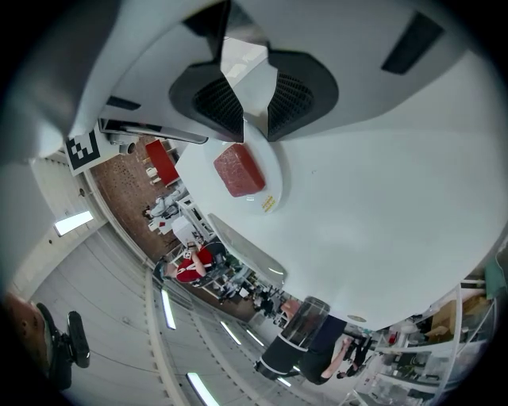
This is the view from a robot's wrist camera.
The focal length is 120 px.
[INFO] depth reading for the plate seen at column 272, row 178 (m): 0.131
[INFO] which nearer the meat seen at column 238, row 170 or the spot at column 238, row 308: meat seen at column 238, row 170
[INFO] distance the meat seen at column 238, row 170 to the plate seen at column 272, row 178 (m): 0.042
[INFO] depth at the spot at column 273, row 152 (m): 0.114
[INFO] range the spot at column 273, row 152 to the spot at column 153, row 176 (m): 3.924
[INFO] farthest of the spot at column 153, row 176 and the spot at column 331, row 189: spot at column 153, row 176
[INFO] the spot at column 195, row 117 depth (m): 0.058
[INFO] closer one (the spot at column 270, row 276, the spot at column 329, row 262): spot at column 329, row 262
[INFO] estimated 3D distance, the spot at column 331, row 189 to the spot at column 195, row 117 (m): 0.121
